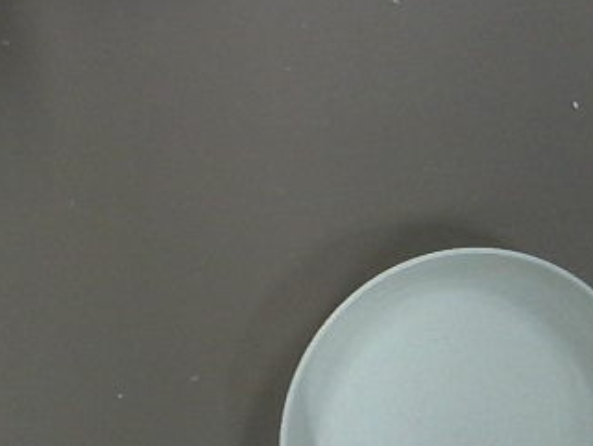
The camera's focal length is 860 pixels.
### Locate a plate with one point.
(471,439)

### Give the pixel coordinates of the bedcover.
not visible

